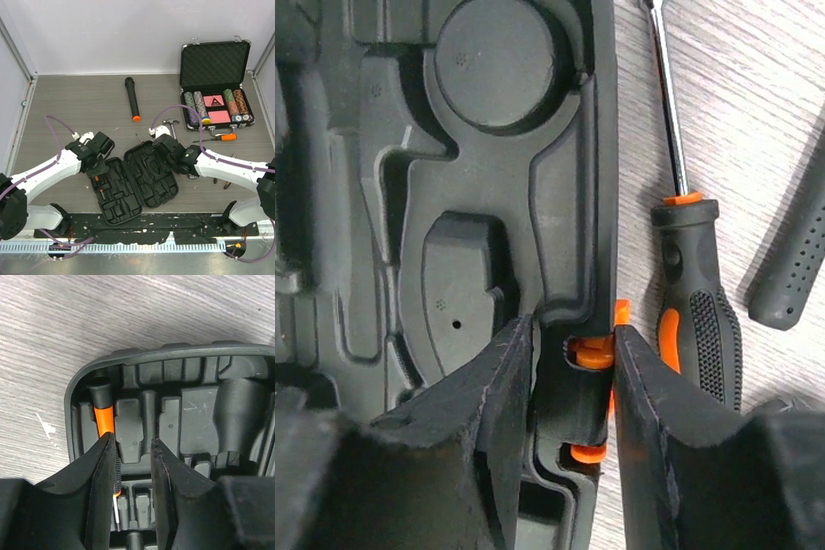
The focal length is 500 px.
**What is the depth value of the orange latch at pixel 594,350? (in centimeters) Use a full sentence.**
In this image, the depth of the orange latch at pixel 594,350 is roughly 13cm.

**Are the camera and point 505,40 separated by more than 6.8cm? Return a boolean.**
True

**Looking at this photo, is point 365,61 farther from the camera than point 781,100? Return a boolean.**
False

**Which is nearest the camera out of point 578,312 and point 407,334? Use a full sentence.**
Between point 578,312 and point 407,334, the one that comes first in depth is point 578,312.

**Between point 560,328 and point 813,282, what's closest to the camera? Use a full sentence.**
Checking point 560,328 against point 813,282, the one with less depth is point 560,328.

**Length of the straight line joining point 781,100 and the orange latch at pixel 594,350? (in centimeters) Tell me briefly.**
Point 781,100 and the orange latch at pixel 594,350 are 13cm apart.

